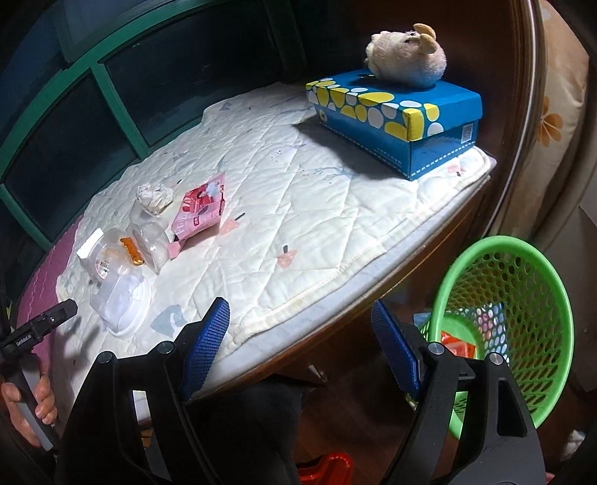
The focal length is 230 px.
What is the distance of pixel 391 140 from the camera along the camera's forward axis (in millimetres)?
217

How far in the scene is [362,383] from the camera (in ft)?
1.930

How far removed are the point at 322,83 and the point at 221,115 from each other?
43.5 cm

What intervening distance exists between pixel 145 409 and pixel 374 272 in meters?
0.269

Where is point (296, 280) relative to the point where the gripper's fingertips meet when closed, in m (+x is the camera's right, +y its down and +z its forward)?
(-0.005, -0.002, 0.070)

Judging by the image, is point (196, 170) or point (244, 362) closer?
point (244, 362)

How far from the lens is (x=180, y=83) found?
1.777 ft

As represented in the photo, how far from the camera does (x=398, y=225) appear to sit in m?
0.207

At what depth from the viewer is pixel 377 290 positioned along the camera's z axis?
7.74 inches

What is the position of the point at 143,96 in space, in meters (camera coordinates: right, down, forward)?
(-0.503, -0.462, 0.495)

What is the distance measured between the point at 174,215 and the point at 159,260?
0.103m

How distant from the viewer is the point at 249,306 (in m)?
0.191

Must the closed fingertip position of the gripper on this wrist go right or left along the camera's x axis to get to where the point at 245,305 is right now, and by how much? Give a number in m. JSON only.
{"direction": "left", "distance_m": 0.049}

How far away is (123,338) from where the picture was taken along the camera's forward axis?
7.88 inches

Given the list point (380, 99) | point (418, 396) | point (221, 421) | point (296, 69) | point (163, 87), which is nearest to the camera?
point (418, 396)

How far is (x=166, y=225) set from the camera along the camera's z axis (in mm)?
308

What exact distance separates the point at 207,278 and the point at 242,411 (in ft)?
0.646

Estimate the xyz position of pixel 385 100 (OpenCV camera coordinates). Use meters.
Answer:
(0.089, -0.146, 0.195)

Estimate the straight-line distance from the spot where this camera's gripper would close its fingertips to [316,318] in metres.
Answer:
0.060

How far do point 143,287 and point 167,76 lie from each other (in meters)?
0.681

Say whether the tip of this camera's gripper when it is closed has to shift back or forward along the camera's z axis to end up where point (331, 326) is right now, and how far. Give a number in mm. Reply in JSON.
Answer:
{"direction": "forward", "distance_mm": 63}

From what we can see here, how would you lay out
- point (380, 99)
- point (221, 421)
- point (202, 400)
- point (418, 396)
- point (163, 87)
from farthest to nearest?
point (163, 87) > point (221, 421) > point (380, 99) > point (202, 400) > point (418, 396)

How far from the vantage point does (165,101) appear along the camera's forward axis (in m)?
0.553

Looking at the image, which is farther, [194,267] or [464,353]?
[464,353]

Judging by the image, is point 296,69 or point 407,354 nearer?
point 407,354

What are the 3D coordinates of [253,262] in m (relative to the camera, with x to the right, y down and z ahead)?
(-0.046, 0.021, 0.223)

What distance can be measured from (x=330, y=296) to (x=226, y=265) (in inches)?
4.42
